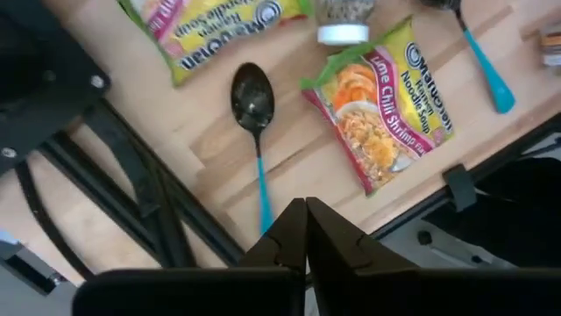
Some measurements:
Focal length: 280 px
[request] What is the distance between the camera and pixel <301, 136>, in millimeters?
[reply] The distance between the lens and pixel <301, 136> is 309 millimeters.
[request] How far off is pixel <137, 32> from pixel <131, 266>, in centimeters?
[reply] The real-world distance between pixel <131, 266> and pixel <137, 32> is approximately 25.8 centimeters.
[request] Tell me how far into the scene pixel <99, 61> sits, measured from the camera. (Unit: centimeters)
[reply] Pixel <99, 61> sits 26.3 centimeters from the camera.
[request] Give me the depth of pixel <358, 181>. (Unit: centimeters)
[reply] In this image, the depth of pixel <358, 181> is roughly 33.4 centimeters.
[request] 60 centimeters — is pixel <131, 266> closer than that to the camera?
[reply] Yes.
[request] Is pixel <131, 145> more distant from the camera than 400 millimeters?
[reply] No.
